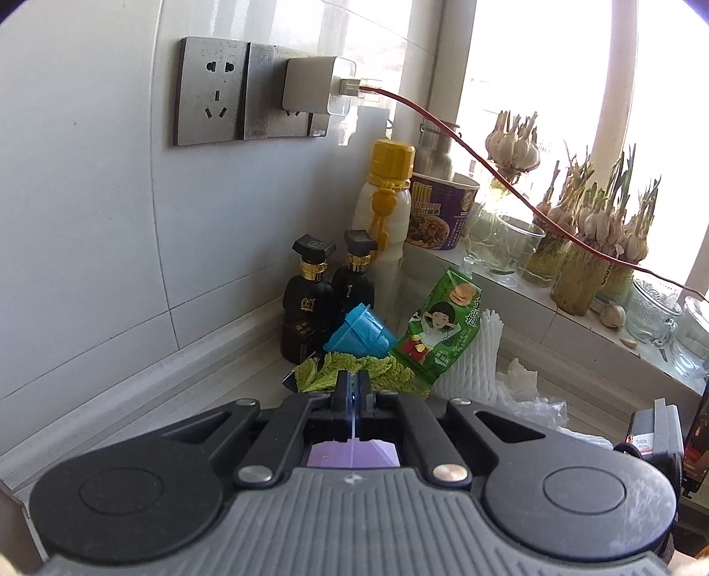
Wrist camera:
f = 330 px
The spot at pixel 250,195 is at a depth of 0.287 m.
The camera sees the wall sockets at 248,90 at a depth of 0.218 m.
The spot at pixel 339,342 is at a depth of 0.322 m.
